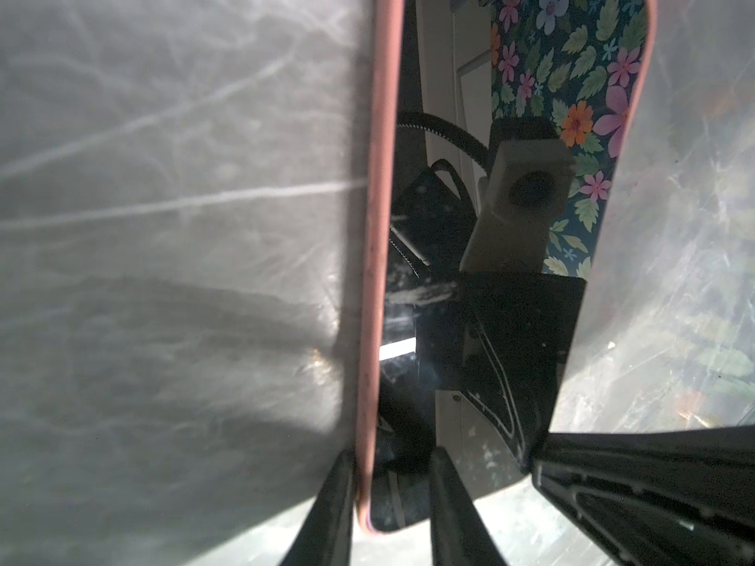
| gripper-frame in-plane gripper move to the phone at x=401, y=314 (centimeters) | right: 0.2 and up: 4.7 |
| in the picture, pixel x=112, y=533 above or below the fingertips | below |
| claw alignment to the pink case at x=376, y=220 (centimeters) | left: 0.3 and up: 6.9 |
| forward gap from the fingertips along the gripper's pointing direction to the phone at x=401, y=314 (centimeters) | 0.6 |
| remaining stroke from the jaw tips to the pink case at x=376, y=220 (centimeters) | 0.7 |
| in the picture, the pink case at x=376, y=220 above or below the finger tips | above |
